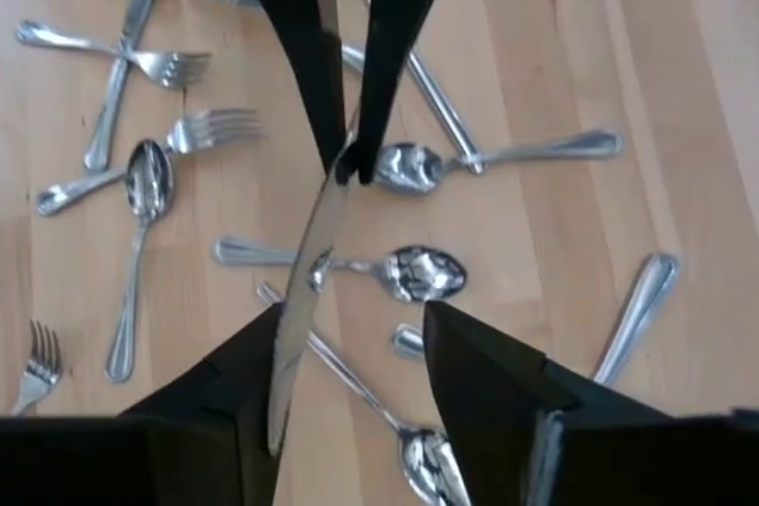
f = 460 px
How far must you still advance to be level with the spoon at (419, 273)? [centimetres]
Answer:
Along the gripper's pointing direction, the spoon at (419, 273) lies ahead of the fingertips by 18.2 cm.
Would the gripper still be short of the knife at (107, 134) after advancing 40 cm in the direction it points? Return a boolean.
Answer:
False
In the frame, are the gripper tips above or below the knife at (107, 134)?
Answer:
The gripper tips appear below the knife at (107, 134) in the frame.
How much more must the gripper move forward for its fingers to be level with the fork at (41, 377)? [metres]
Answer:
Along the gripper's pointing direction, the fork at (41, 377) lies ahead of the fingertips by 0.189 m.
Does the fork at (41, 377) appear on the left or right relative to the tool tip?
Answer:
Relative to my fingers, the fork at (41, 377) is on my left.
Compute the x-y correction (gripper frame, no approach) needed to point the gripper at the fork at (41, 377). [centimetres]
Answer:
Aligning the claw with the fork at (41, 377) in the end effector's frame takes 21.7 cm left and 15.4 cm down.
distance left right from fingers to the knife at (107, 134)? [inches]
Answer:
Compared with the fingertips, the knife at (107, 134) sits off to the side by 7.0 in left.
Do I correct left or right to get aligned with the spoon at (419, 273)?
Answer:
With the gripper as reference, the spoon at (419, 273) sits to the right.
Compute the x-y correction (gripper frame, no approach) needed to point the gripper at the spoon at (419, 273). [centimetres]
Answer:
Aligning the claw with the spoon at (419, 273) in the end effector's frame takes 5.7 cm right and 6.5 cm down.
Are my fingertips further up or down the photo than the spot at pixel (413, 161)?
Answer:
In the photo, the fingertips appear further down.
